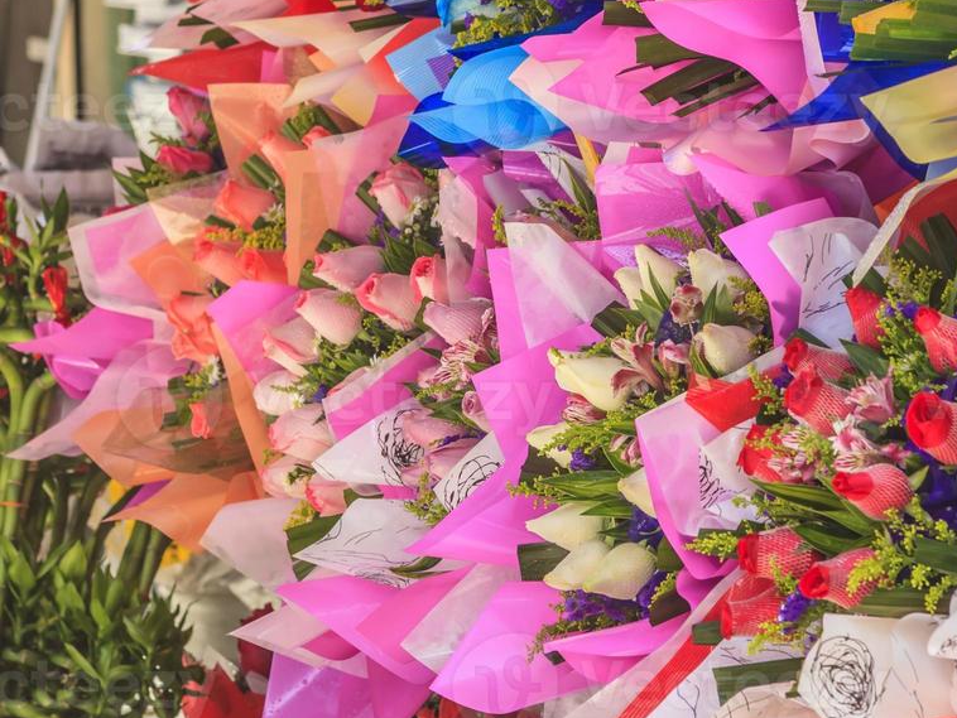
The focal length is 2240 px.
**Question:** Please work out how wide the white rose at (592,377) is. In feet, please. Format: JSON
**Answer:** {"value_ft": 0.1}

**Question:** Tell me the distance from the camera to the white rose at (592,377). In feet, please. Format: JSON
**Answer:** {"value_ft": 4.6}

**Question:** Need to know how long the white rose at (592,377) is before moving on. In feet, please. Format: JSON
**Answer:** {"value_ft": 0.2}

